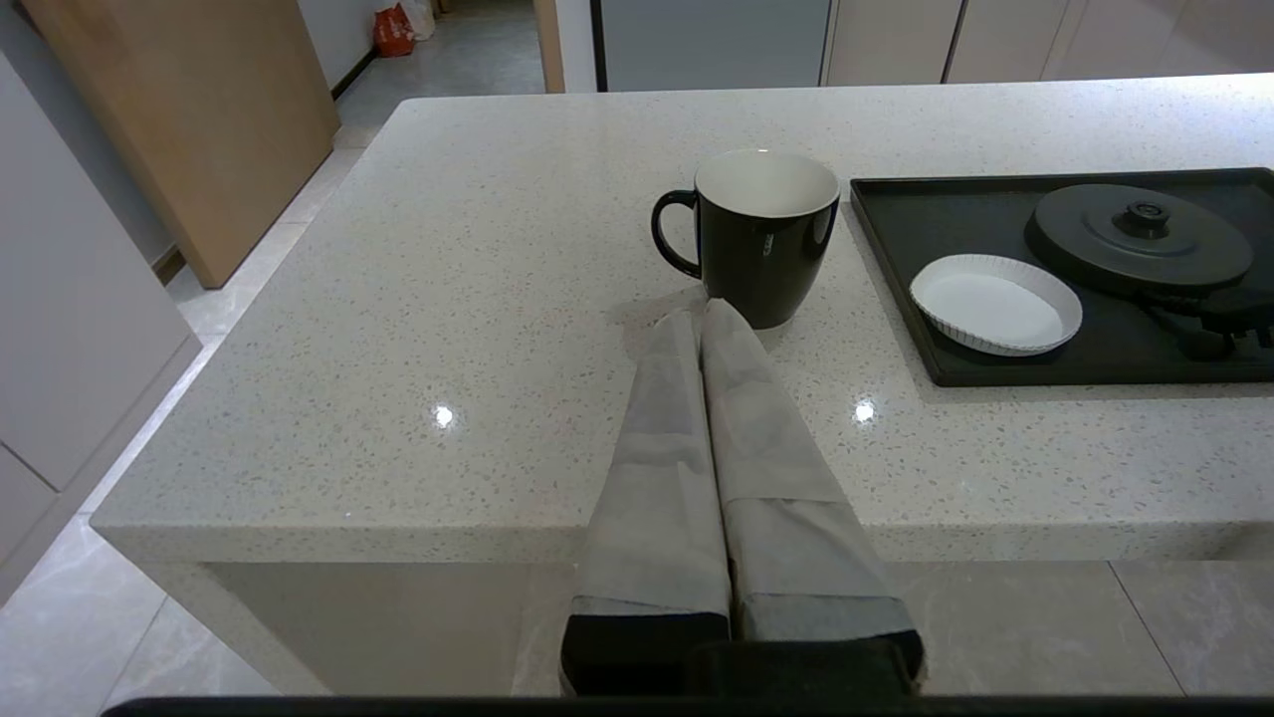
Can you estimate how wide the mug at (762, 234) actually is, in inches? 3.9 inches
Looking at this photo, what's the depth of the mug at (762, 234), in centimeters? 38.3 centimeters
